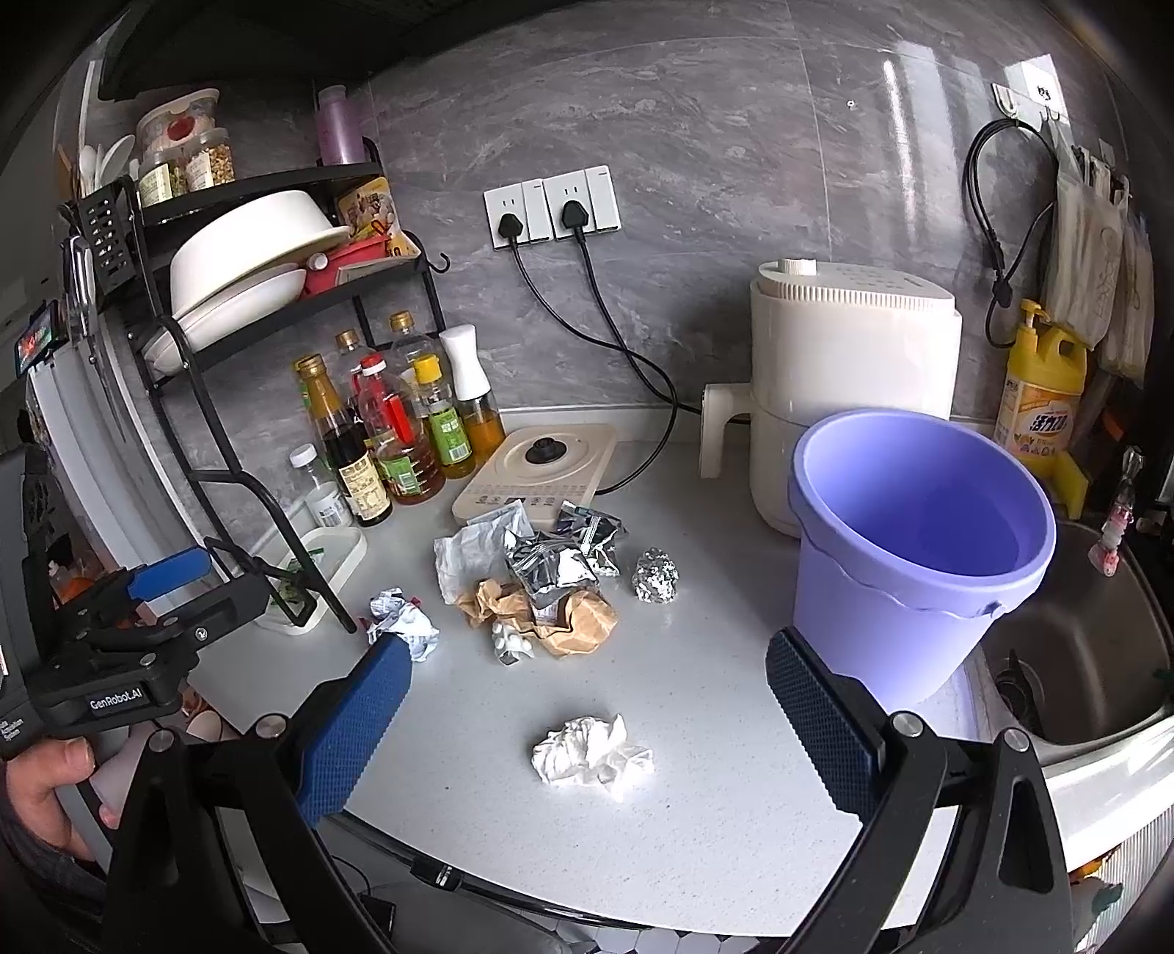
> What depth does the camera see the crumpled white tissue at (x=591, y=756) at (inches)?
Maybe 10.9 inches.
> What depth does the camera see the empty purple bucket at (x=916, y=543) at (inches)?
Maybe 12.7 inches.
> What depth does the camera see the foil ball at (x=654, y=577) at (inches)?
Maybe 15.0 inches.
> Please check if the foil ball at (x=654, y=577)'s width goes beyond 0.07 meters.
no
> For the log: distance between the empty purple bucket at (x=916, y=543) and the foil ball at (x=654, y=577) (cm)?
Around 24.4 centimeters, point to point.
